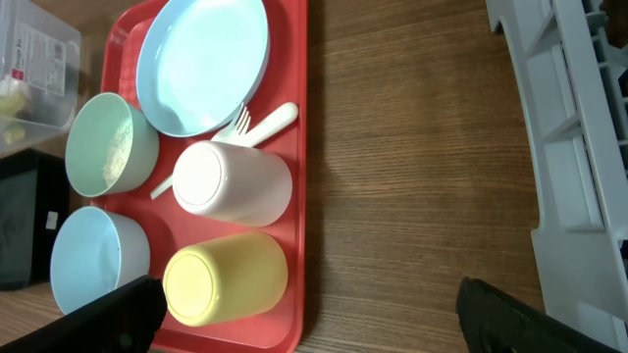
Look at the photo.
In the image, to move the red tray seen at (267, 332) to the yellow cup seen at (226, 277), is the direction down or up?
up
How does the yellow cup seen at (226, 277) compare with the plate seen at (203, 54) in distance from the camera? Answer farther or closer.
closer
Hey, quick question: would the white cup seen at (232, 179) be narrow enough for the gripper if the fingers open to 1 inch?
no
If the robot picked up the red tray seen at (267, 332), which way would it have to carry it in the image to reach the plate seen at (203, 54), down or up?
up
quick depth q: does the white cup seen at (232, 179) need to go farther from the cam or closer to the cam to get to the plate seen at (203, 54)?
farther
